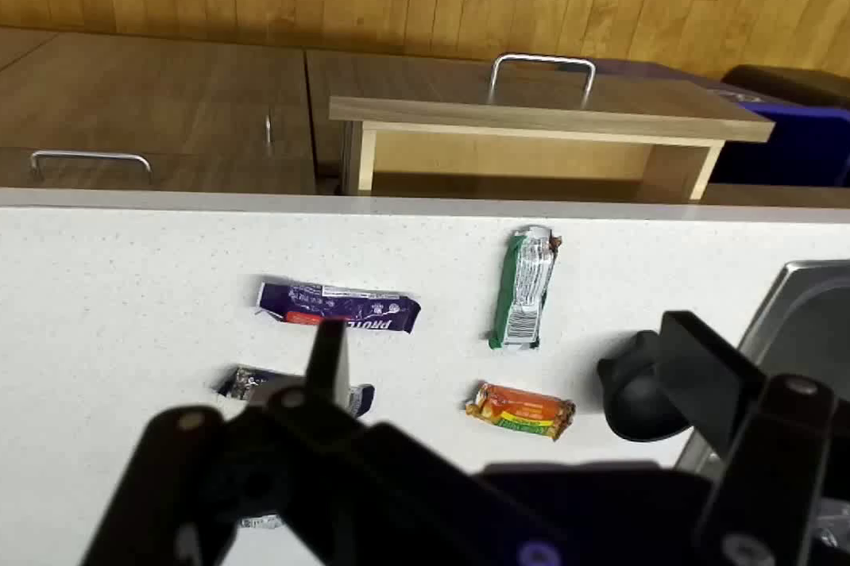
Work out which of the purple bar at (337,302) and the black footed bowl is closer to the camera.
the purple bar
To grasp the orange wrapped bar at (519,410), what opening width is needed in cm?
about 4.6 cm
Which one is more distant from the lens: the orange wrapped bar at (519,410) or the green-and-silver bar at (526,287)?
the orange wrapped bar
